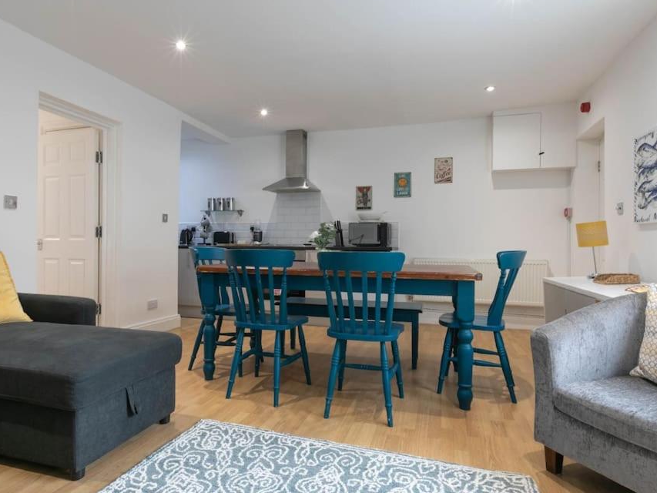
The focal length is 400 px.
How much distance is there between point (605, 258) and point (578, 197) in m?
1.19

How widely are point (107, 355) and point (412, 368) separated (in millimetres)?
2276

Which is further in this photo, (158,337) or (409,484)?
(158,337)

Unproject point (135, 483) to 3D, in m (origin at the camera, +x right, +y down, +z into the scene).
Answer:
(-0.78, 0.96, 1.60)

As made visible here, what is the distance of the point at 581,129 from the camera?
452 cm

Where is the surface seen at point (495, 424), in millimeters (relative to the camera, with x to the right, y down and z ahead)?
(918, 984, 2263)

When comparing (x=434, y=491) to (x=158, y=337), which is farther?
(x=158, y=337)

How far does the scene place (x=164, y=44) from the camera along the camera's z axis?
124 inches

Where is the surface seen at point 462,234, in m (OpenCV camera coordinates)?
(1.70, -0.15, 5.25)

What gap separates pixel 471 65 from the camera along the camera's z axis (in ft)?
11.9

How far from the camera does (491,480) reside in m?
1.71

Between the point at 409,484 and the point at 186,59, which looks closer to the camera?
the point at 409,484

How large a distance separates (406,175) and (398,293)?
3173 millimetres

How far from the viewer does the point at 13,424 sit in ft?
5.46

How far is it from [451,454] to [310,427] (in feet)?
2.37

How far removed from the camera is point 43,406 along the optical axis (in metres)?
1.61

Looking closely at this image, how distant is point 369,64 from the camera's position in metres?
3.57

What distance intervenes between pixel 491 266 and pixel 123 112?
4.45m

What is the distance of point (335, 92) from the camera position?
4235 mm

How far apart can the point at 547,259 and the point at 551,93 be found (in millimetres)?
1888

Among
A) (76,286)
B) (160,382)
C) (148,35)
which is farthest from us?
(76,286)

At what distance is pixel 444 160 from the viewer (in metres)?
5.30

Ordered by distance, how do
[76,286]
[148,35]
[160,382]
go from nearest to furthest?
[160,382]
[148,35]
[76,286]
